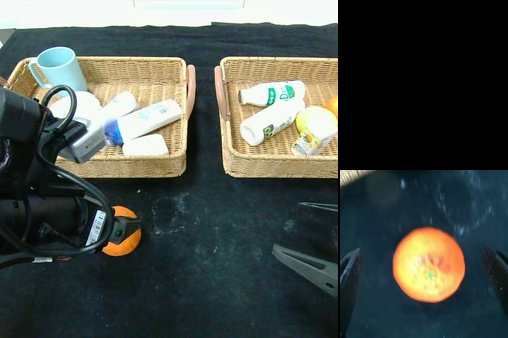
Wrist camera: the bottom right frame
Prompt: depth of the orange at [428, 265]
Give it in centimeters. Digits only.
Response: 13.5

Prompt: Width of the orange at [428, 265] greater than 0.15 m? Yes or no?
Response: no

